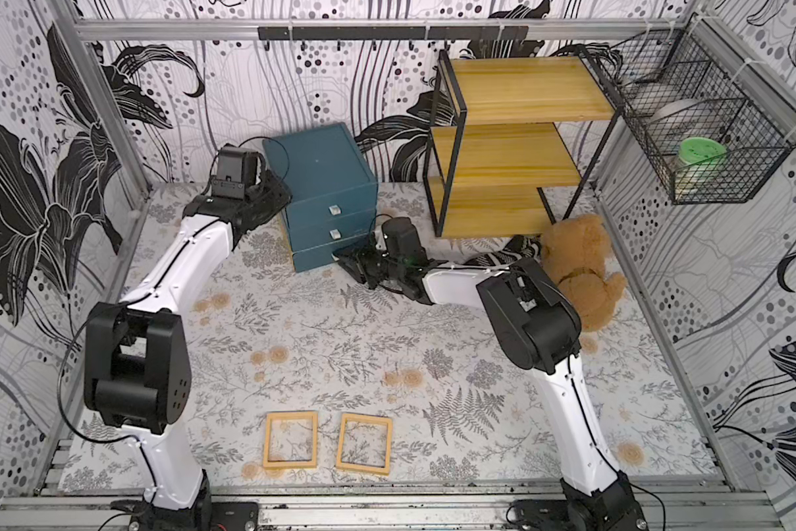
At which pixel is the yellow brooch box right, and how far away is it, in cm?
(365, 441), 84.0 cm
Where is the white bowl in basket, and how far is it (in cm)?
(668, 108), 83.5 cm
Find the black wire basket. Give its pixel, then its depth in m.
(702, 116), 0.802 m
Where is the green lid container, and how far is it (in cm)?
(693, 150), 80.9 cm
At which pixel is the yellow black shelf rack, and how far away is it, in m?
(513, 143), 1.082 m
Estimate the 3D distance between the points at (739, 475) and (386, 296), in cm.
68.9
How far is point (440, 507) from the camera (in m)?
0.780
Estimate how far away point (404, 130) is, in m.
1.159
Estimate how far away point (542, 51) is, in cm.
100.2
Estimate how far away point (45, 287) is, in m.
0.885
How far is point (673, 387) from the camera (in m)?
0.896
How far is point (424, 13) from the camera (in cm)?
94.2
